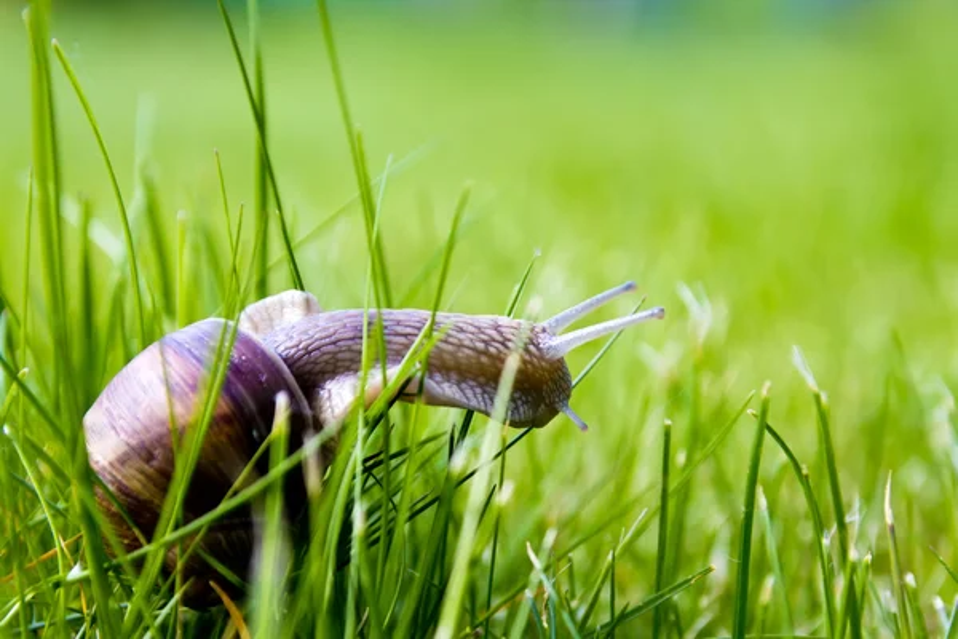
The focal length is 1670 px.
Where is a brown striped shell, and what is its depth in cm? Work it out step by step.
Pixel: (221, 454)
Edge pixels: (186, 601), (214, 320)
Size in pixels = sqrt((214 - 186)^2 + (601 - 320)^2) = 282 px
True size: about 3.6 cm
Depth = focal length * true size / size in pixels = 1670 * 3.6 / 282 = 21.3 cm
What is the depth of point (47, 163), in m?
0.188
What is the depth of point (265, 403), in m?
0.217
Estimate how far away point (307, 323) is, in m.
0.240
